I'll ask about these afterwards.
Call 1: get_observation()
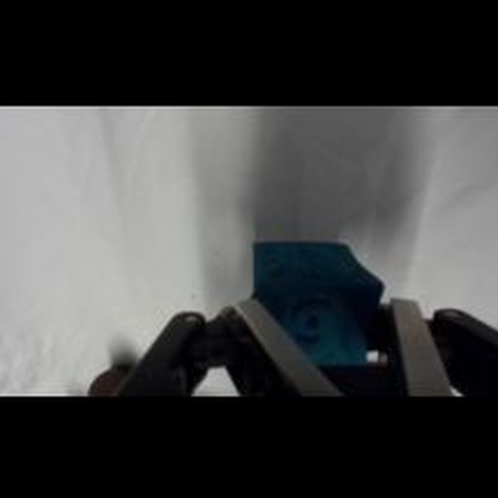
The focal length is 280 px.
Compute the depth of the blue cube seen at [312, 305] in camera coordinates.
I'd estimate 119 millimetres.
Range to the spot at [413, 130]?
Estimated at 168 millimetres.
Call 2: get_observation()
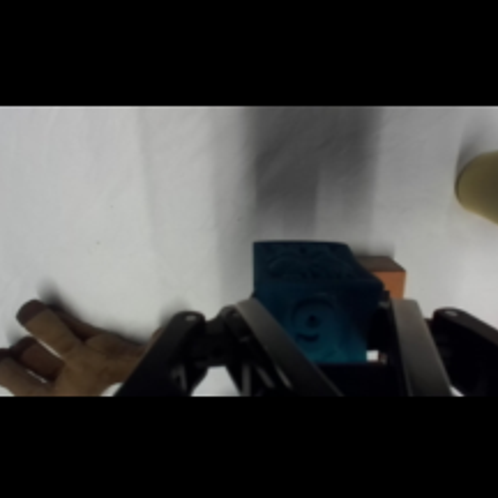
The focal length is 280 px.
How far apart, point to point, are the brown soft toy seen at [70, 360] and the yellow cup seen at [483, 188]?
Approximately 422 millimetres.
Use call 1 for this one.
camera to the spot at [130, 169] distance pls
That's 196 millimetres.
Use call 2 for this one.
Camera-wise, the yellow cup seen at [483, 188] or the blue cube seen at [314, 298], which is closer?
Going with the blue cube.
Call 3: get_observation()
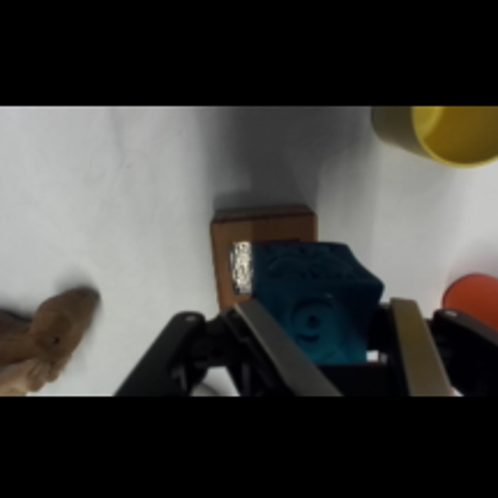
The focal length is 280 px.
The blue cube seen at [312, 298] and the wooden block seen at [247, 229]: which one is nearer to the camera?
Looks like the blue cube.
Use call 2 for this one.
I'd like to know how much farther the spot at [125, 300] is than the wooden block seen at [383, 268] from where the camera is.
Something like 58 millimetres.
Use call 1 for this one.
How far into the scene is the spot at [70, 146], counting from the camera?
Looks like 195 millimetres.
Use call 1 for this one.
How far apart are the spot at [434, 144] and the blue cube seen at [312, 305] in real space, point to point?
approx 131 millimetres
